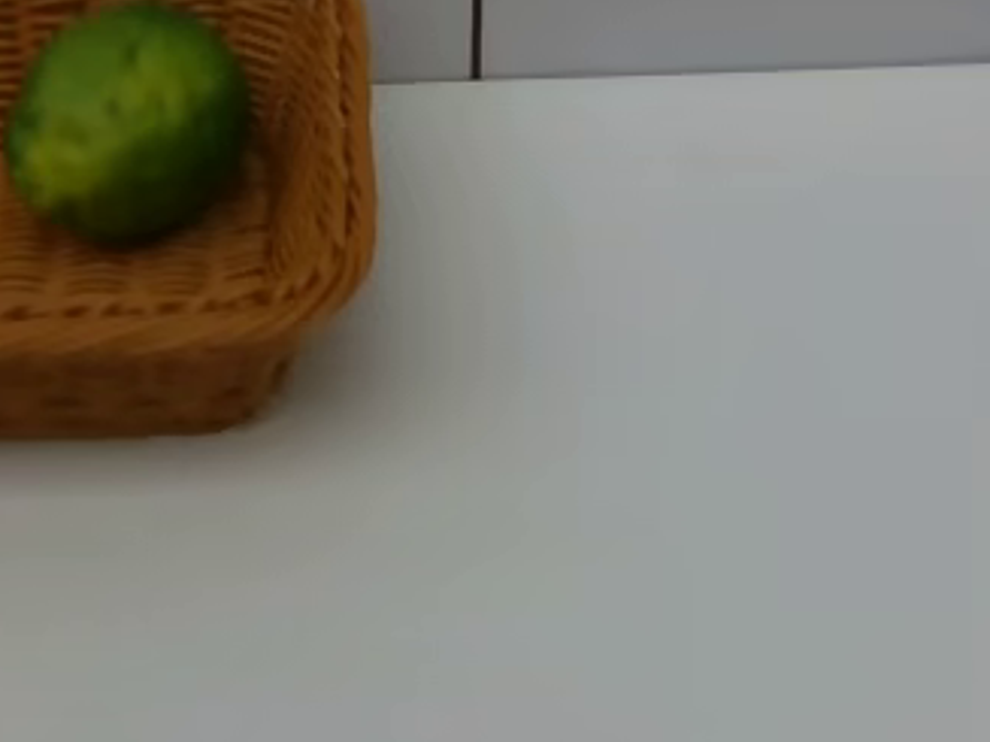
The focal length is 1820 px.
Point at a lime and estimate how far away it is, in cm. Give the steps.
Position in the image: (131, 110)
Edge pixels: (82, 231), (183, 11)
Span in pixels = √((183 - 82)² + (231 - 11)²) = 242 px
True span ≈ 7.9 cm
Depth = focal length × true span / span in pixels = 1820 × 7.9 / 242 = 59.4 cm
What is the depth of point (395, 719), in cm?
47.7
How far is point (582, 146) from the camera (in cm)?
66.3
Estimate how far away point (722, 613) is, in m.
0.502
